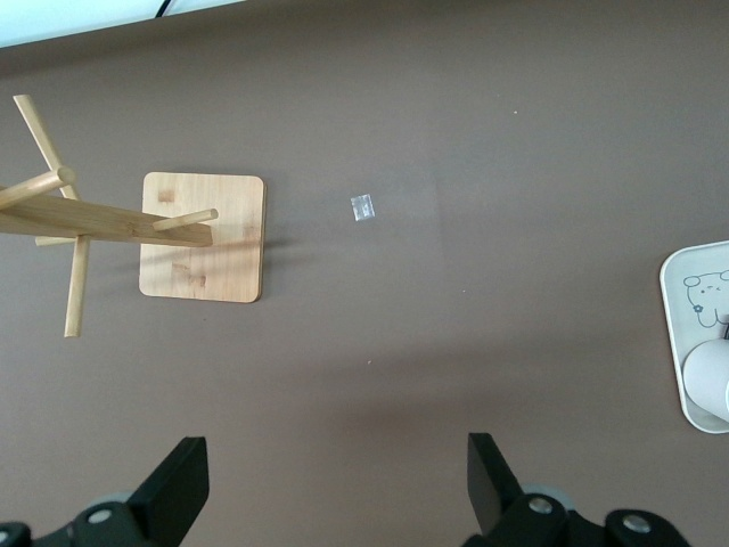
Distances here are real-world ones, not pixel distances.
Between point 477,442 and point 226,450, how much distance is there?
0.515 meters

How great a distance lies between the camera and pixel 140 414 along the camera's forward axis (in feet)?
1.913

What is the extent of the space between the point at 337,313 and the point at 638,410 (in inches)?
14.94

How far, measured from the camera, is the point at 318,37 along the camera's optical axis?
54.7 cm

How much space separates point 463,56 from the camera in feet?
1.741

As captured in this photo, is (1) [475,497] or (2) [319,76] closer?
(1) [475,497]

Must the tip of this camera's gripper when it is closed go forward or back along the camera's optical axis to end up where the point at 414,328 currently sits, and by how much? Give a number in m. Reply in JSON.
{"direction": "forward", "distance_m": 0.381}

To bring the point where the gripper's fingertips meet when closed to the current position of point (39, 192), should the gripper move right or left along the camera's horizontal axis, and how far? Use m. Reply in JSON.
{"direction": "left", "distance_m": 0.172}

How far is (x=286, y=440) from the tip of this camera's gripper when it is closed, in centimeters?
43.6

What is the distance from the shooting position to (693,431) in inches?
20.38

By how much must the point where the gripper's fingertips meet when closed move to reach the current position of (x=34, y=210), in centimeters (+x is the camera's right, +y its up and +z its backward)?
(-21.0, 10.7, -12.5)

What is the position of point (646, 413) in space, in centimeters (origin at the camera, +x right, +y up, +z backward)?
(33.2, -16.1, -52.2)

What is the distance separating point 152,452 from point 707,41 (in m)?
0.848

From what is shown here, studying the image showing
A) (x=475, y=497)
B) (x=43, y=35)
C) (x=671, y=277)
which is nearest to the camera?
(x=475, y=497)

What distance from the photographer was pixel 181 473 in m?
0.129

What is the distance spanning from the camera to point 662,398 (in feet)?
1.706

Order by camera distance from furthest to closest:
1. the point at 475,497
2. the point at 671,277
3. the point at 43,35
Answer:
the point at 43,35
the point at 671,277
the point at 475,497

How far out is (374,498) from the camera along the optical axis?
0.556 meters

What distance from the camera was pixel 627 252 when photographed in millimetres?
519

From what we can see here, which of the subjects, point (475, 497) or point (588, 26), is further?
point (588, 26)

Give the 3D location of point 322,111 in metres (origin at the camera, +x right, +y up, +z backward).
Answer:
(-0.056, 0.208, -0.548)

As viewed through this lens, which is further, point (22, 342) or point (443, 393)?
point (22, 342)

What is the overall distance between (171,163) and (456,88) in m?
0.372

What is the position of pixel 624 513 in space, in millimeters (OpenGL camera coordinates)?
(59, -54, -100)

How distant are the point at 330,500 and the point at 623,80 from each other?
0.625 m

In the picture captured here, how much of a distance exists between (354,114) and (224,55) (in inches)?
7.32

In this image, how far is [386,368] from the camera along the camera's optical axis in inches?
21.64
